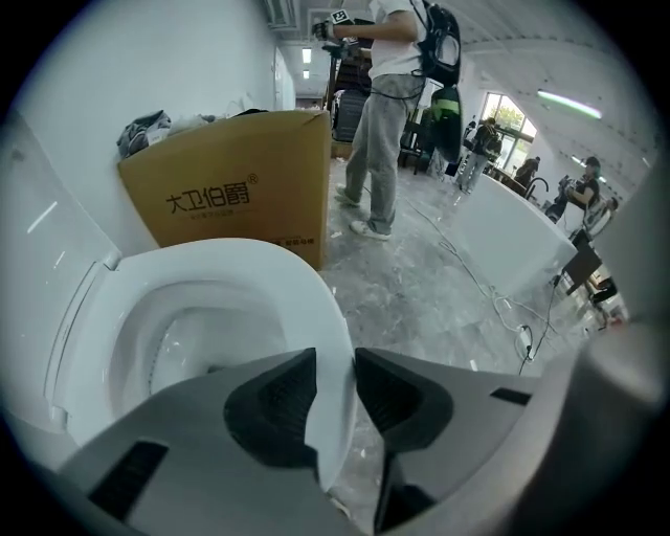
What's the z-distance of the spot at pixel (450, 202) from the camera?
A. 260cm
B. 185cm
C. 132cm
B
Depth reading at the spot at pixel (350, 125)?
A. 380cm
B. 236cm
B
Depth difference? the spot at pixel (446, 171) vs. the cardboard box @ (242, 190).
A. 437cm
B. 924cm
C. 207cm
C
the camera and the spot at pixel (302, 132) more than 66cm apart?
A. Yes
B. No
B
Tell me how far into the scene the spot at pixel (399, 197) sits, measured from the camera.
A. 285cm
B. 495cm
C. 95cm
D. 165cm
D
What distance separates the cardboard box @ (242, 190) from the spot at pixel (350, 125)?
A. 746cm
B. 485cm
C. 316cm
C
